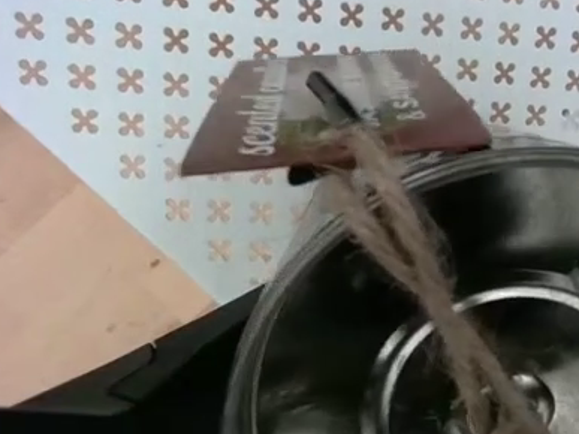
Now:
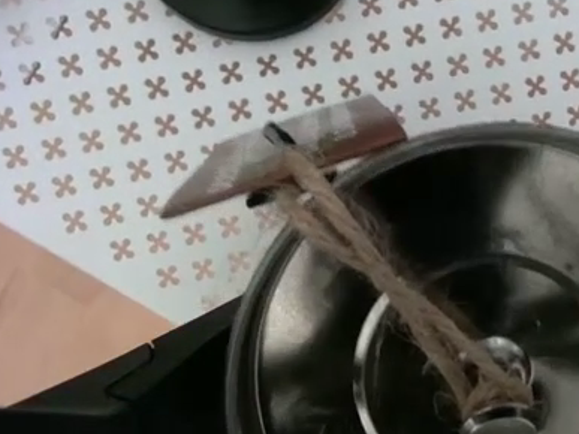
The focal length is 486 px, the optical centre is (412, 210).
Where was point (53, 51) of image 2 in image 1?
out of view
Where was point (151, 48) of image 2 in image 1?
out of view
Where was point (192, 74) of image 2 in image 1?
out of view
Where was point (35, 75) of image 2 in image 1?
out of view
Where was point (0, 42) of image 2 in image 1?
out of view
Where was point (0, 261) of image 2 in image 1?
out of view
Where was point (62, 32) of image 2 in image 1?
out of view
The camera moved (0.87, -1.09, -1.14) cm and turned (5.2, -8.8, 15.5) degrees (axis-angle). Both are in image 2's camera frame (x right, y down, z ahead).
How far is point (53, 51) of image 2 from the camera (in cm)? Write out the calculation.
Match in image 1: out of view, so can't triangulate
Depth ≈ 14.3 cm
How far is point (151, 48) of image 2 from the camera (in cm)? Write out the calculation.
Match in image 1: out of view, so can't triangulate
Depth ≈ 14.4 cm
